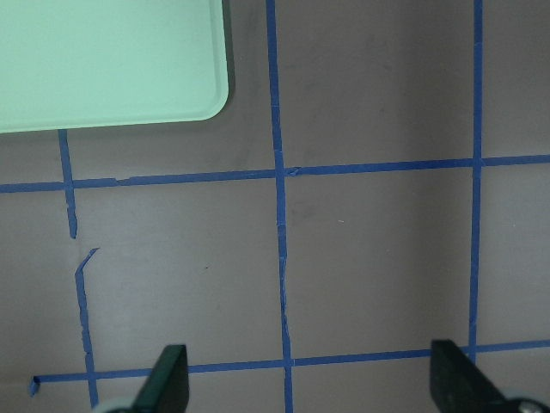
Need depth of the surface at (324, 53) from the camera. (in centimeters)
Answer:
45.7 centimeters
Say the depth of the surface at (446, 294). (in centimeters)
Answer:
50.7 centimeters
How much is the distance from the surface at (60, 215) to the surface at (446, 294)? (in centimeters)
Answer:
48.3 centimeters
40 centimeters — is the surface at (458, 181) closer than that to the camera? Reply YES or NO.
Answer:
NO
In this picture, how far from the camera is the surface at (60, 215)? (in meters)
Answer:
0.469 meters
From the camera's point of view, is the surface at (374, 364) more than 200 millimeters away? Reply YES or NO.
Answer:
YES
